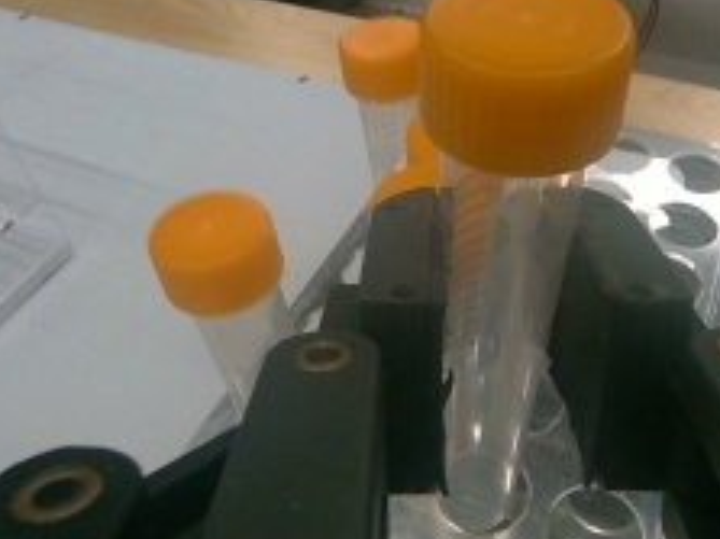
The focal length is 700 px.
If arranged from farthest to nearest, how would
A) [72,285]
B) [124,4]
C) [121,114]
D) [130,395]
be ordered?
[124,4]
[121,114]
[72,285]
[130,395]

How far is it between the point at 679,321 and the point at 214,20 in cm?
46.2

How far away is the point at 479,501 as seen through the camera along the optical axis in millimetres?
131

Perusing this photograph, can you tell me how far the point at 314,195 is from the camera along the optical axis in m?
0.321

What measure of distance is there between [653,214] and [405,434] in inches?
5.42

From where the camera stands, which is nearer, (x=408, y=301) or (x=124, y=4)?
(x=408, y=301)

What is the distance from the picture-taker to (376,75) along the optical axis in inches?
6.22

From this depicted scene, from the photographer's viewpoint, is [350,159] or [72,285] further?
[350,159]

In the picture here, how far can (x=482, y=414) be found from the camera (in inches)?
3.89

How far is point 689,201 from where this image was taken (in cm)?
19.2

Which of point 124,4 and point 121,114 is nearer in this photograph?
point 121,114

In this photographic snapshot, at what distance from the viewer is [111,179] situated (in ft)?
1.121

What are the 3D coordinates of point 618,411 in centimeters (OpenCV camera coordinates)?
(2.9, 1.6, 7.7)

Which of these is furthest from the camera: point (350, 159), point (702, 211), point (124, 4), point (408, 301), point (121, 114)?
point (124, 4)

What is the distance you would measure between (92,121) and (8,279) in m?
0.110

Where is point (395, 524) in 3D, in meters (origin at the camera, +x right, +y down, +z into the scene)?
(0.007, 0.049, 0.135)

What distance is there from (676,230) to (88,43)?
0.367 m

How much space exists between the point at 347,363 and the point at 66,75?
1.281 feet

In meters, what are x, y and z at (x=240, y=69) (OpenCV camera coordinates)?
(-0.065, -0.111, 0.397)

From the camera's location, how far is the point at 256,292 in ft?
0.400

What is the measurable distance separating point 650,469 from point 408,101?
107 millimetres

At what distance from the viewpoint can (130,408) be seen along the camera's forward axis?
0.255 m

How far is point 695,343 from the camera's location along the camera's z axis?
0.233 ft
